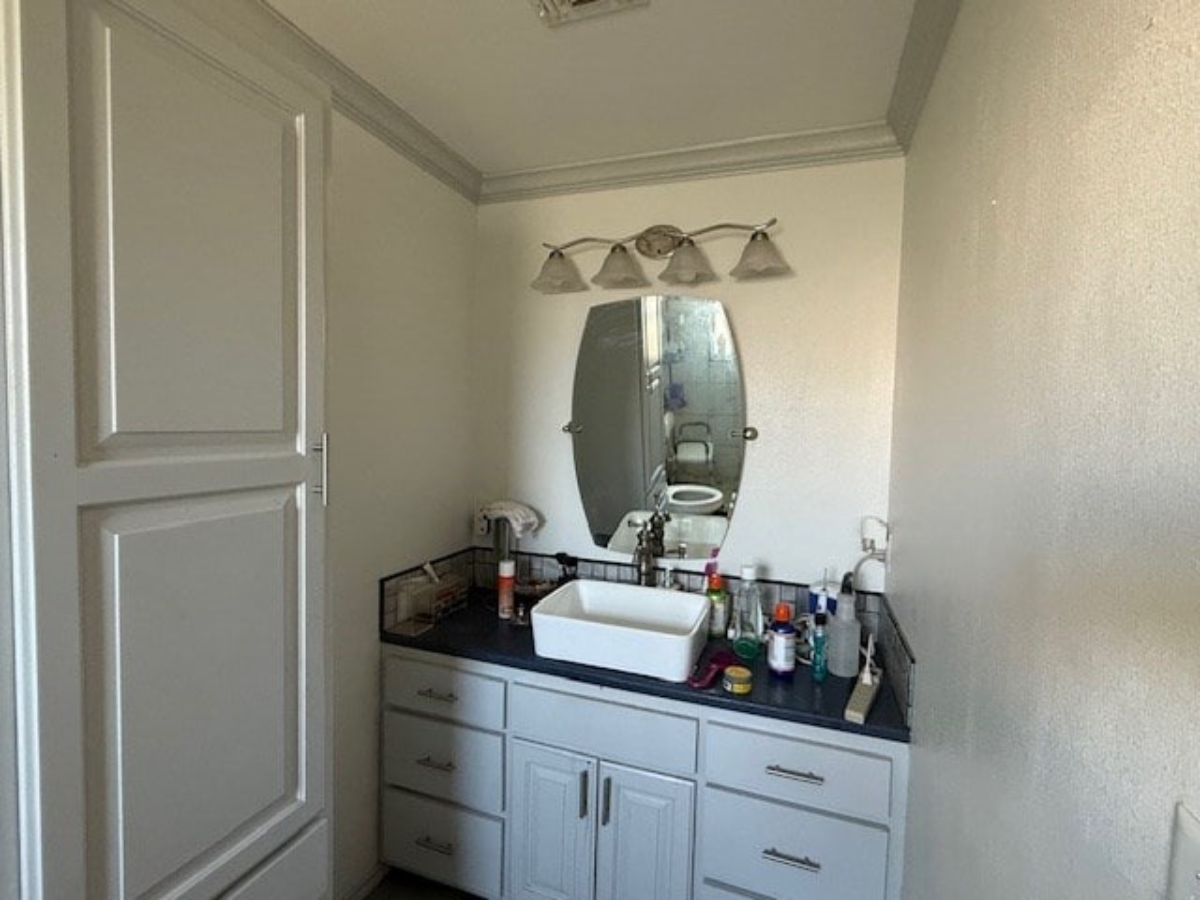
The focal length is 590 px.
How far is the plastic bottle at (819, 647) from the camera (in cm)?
157.5
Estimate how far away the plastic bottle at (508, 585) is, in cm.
192.6
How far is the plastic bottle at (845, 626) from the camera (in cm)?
158.6
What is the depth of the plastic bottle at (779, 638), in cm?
156.6
